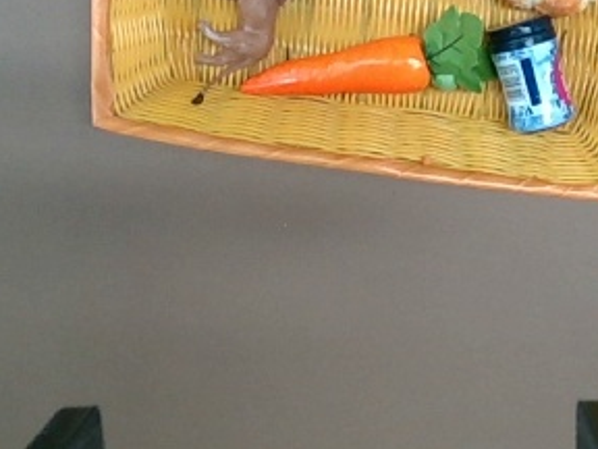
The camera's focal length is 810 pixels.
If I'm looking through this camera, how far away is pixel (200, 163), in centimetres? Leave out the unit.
64.8
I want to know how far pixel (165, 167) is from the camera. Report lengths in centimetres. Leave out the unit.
65.3
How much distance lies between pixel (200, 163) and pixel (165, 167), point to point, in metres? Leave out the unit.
0.029
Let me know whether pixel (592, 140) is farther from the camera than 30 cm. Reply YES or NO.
YES
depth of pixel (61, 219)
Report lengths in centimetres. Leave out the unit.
67.8
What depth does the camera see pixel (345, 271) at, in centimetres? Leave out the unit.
65.7
